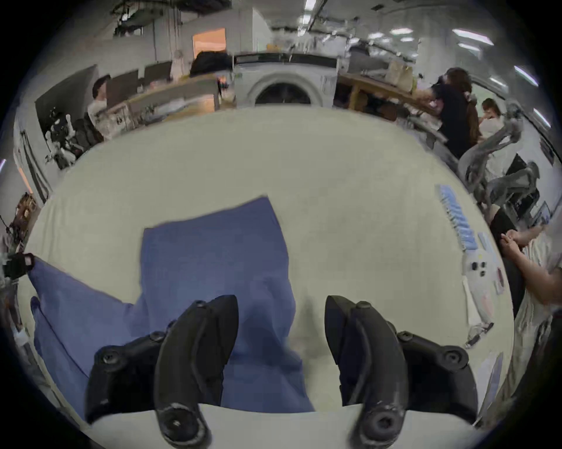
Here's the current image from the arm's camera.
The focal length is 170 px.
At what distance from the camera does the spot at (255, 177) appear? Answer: 181 mm
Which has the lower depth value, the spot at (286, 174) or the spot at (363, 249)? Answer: the spot at (363, 249)
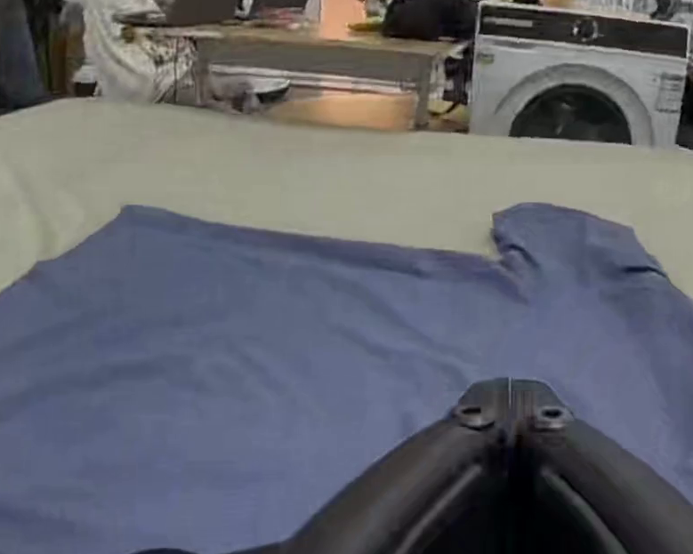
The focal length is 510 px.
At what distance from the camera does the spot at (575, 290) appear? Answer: 443 mm
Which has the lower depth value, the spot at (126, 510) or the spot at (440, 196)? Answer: the spot at (126, 510)
